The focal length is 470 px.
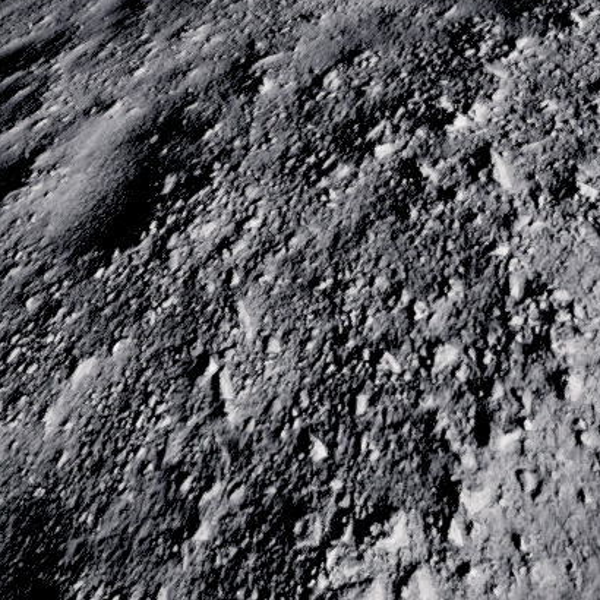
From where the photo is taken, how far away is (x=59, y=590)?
1.25 m

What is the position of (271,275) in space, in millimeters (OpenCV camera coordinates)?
(-88, -89, 1554)

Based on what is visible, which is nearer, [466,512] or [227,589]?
[466,512]

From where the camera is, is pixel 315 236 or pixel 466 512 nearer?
pixel 466 512

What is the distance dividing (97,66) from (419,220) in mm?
2713

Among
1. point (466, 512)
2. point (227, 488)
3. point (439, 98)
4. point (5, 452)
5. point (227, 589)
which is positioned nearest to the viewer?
point (466, 512)

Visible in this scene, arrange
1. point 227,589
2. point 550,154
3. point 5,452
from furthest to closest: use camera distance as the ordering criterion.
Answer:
point 5,452, point 550,154, point 227,589

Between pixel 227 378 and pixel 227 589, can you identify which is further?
pixel 227 378

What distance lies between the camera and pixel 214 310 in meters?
1.56

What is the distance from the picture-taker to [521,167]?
56.7 inches

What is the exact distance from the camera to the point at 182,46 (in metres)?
2.83

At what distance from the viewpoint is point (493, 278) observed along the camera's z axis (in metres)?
1.27

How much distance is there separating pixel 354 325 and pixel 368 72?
1.31 m

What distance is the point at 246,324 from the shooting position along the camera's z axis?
148cm

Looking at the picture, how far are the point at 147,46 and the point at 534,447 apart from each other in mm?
3215

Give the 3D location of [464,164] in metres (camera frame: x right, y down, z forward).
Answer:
(0.57, -0.47, 1.53)

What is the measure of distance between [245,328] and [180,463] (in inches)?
15.6

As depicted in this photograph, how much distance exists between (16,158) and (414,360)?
2.52 meters

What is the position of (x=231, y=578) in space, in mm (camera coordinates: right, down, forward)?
(-140, 593, 1127)

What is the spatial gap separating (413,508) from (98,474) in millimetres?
843

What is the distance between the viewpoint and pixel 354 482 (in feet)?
3.72

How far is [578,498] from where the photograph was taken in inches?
38.0

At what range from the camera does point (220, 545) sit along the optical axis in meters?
1.17
